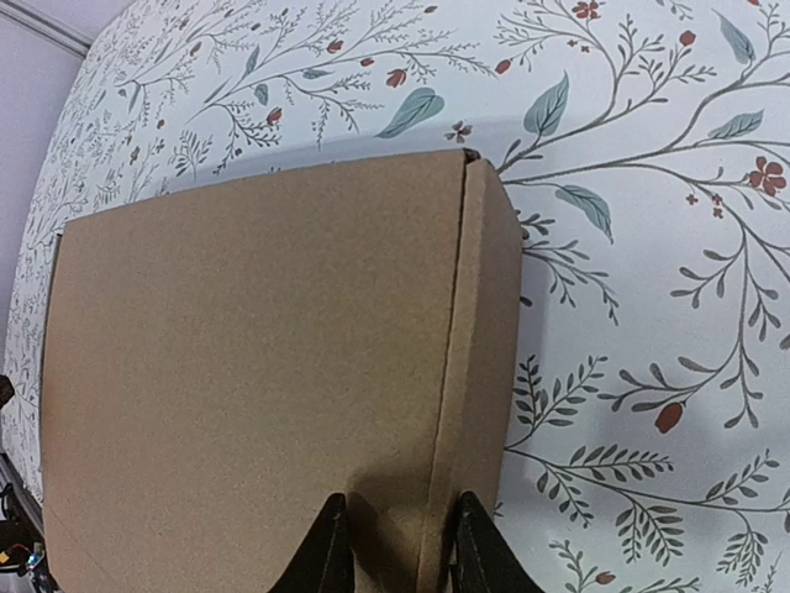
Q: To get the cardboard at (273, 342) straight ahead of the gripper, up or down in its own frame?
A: The gripper should go up.
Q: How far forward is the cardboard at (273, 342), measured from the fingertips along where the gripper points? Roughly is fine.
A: 0.03 m along the approach axis.
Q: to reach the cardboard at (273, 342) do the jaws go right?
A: No
